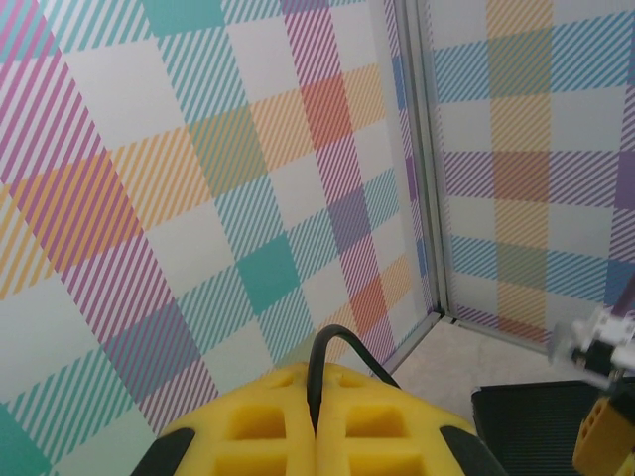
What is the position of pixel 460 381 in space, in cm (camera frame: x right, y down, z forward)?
(25.5, 24.4, 66.4)

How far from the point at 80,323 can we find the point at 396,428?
395mm

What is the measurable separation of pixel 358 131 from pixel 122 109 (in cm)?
35.7

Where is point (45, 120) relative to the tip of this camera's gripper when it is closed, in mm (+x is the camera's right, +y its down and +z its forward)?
(-232, -138, 241)

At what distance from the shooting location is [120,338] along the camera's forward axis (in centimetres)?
40.8

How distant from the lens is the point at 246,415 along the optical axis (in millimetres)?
72

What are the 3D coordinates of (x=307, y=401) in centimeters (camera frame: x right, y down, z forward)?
(-0.1, 3.0, 7.2)

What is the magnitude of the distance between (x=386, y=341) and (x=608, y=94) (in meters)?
0.534

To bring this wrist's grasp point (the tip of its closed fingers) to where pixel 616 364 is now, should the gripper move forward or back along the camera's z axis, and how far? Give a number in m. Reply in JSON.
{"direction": "forward", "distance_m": 0.155}

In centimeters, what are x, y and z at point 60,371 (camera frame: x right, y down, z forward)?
(-24.4, 12.8, 37.3)

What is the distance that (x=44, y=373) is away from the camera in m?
0.364

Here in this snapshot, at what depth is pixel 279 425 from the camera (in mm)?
72

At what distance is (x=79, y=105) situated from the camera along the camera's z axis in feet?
1.146

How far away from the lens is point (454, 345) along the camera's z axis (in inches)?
29.11

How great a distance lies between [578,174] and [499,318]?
344 millimetres

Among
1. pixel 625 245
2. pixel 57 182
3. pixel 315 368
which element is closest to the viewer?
pixel 315 368

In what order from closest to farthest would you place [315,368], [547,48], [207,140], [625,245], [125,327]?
[315,368] < [125,327] < [207,140] < [547,48] < [625,245]

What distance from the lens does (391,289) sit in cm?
75.5

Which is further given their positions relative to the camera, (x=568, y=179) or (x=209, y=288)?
(x=568, y=179)

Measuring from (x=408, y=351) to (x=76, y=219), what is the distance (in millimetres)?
627

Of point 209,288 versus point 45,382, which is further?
point 209,288

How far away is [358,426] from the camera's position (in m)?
0.073

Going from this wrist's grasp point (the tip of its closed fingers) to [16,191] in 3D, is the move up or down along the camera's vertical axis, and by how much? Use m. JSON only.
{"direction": "up", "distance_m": 0.076}

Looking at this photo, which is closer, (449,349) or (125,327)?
(125,327)

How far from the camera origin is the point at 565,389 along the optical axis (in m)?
0.531

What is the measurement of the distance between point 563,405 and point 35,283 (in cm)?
63.4

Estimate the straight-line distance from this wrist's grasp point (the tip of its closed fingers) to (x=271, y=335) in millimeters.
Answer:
479
